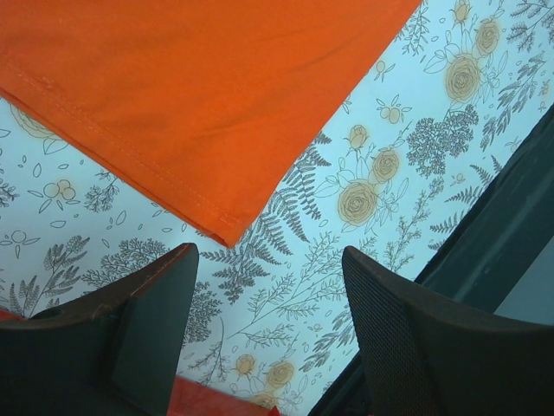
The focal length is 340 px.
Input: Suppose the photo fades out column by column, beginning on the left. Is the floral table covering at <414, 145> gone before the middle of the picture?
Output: no
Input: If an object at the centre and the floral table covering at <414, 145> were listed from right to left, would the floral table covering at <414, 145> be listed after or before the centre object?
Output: before
